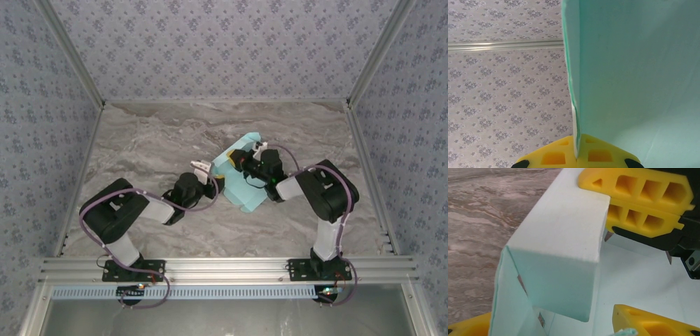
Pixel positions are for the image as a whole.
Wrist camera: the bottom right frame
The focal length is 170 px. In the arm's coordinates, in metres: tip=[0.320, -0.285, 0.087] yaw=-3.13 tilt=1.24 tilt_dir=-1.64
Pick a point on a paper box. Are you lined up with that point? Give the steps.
Paper box: at (556, 254)
Going straight down, the gripper lands at: (570, 313)
Offset right in the image: about -0.015 m
Offset up in the image: about 0.004 m
Image right, in the arm's axes = (cos(yaw), sin(yaw)) = (cos(-3.13), sin(-3.13)) = (-1.000, -0.012)
Image up, in the arm's axes = (-sin(yaw), cos(yaw)) = (0.012, -1.000)
Move = offset right * image right + offset up * image up = -0.015 * (-1.000, -0.012) + 0.004 * (0.012, -1.000) = (0.015, -0.004) m
New position = tip + move = (0.320, -0.285) + (0.015, -0.004) = (0.335, -0.289) m
Distance to move = sqrt(0.015^2 + (-0.004)^2) = 0.016 m
Lined up (within 0.02 m)? 0.016 < 0.02, so yes
